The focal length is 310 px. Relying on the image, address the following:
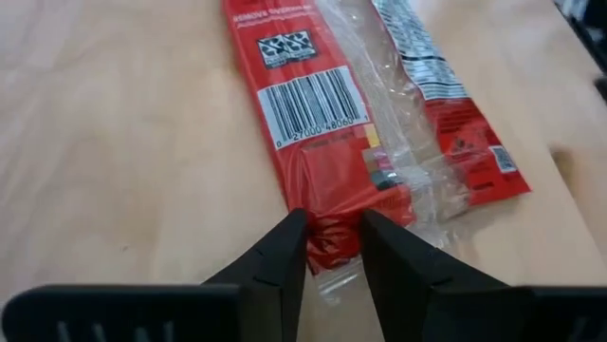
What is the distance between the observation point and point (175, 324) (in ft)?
0.116

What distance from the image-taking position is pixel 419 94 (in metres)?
0.117

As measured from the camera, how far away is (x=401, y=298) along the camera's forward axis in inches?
2.79

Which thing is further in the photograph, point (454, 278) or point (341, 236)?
point (341, 236)

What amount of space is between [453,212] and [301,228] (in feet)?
0.173

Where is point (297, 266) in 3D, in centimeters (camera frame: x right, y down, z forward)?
(-0.2, 2.4, 7.9)

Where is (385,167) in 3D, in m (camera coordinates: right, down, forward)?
(0.027, -0.002, 0.106)

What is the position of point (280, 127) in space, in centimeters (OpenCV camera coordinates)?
(-0.9, -1.6, 10.9)

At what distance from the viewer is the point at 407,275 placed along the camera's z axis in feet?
0.220

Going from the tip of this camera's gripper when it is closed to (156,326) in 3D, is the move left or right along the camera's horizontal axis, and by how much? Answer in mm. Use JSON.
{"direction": "left", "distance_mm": 28}

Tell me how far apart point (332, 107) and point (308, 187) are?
3.3 cm

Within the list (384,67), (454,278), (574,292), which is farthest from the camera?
(384,67)

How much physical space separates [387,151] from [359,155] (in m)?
0.010

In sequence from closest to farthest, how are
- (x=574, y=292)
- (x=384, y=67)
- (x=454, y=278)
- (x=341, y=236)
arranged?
1. (x=574, y=292)
2. (x=454, y=278)
3. (x=341, y=236)
4. (x=384, y=67)

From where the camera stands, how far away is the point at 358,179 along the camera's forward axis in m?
0.104

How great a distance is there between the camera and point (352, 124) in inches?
4.40

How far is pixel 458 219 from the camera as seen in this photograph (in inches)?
4.03

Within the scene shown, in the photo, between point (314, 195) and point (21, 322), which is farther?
point (314, 195)

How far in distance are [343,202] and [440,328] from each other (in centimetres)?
5.1

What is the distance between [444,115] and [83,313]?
4.56 inches

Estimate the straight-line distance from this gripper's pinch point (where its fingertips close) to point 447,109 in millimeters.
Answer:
61

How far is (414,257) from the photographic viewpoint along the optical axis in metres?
0.069

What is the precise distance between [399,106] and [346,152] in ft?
0.095

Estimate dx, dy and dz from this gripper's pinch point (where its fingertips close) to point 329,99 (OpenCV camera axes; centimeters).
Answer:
(-0.1, -4.7, 0.6)

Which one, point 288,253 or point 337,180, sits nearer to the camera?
point 288,253

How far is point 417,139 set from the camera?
111 millimetres
